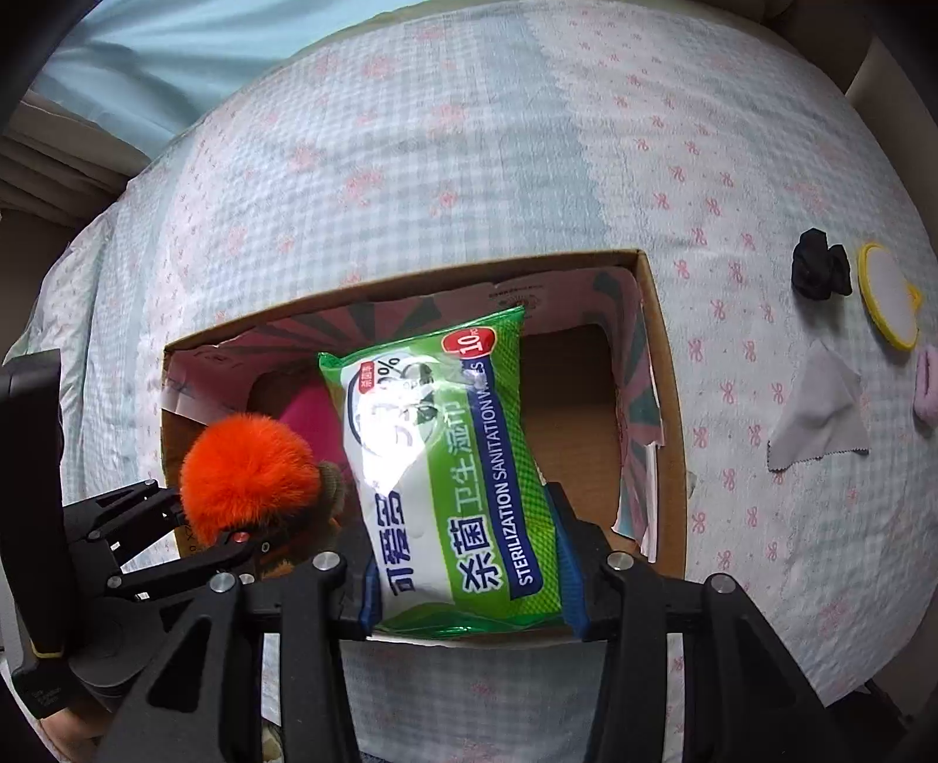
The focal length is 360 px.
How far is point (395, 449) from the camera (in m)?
0.093
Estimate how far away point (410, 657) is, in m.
0.243
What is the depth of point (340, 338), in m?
0.218
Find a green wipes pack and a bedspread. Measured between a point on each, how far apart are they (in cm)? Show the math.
Green wipes pack: at (454, 504), depth ≈ 8.9 cm
Bedspread: at (539, 125), depth ≈ 24.5 cm
Offset in the image plane ≈ 27.7 cm
Depth offset = 24.5 - 8.9 = 15.6 cm
Straight-line distance = sqrt(offset in the image plane^2 + depth offset^2) = sqrt(27.7^2 + 15.6^2) = 31.8 cm
